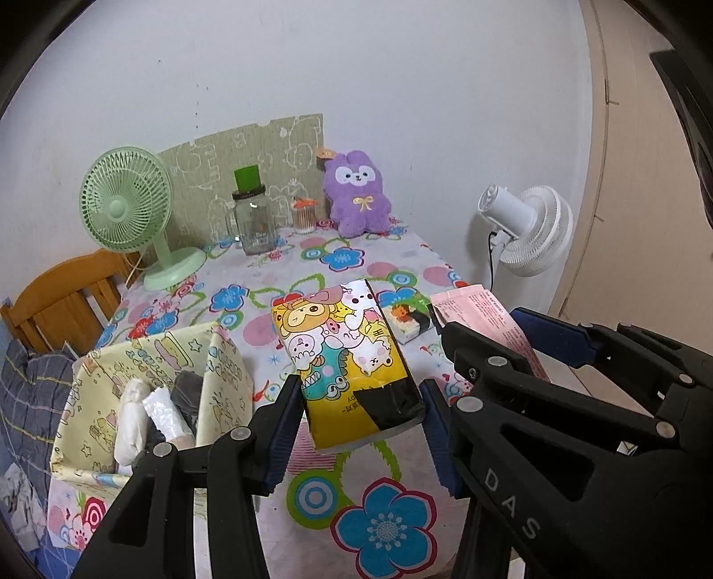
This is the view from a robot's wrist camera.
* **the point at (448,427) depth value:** 7.8 cm.
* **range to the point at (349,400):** 10.0 cm.
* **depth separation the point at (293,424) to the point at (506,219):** 54.2 cm.
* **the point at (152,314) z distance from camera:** 41.8 cm.
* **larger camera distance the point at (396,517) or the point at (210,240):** The point at (210,240).
